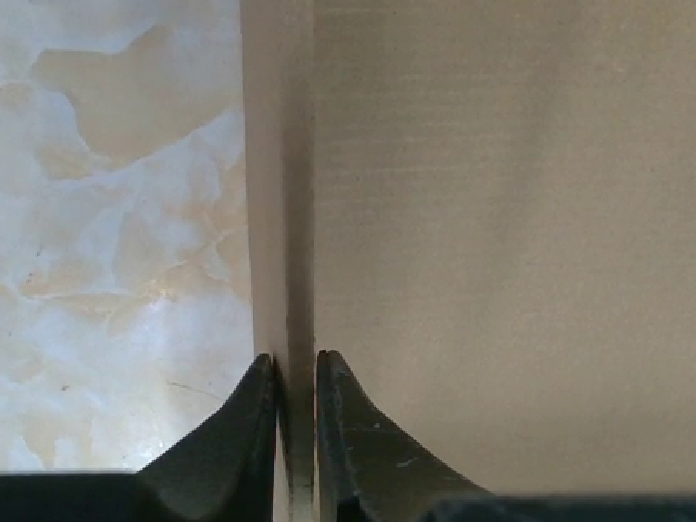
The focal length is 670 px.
Which way is the box at (595, 114) from the fingertips, left or right, and how far? Answer in centimetres. Answer: 7.8 right
Give the along-axis distance from the fingertip plane to the box at (595, 114). Answer in centimetres. Just the number. Answer: 6.5
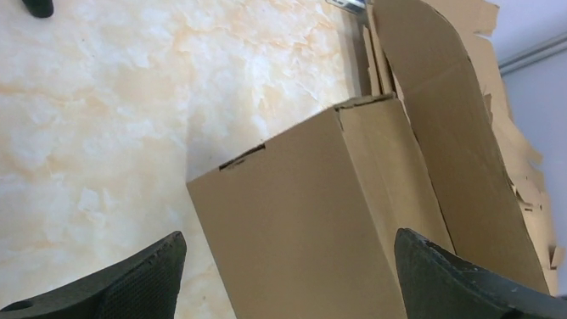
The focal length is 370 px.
Which way is the box at (307, 203) from the fingertips, left or right, and how far? Answer in centimetres. Answer: 0.9 right
Give the along-axis distance from the fingertip plane to the box at (307, 203). Answer in centimetres. Just the number. Answer: 5.2
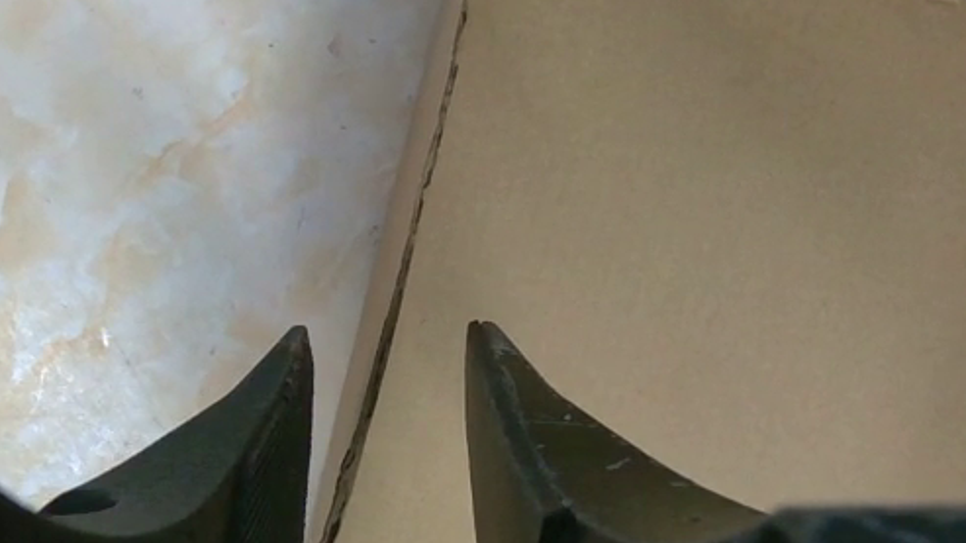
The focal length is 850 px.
Which way is the box at (804, 179) from the fingertips, left or right, and how far? Answer in centimetres. Answer: 9.3 right
Give the along-axis distance from the fingertip plane to the box at (804, 179). Answer in centimetres. Just the number. Answer: 5.1
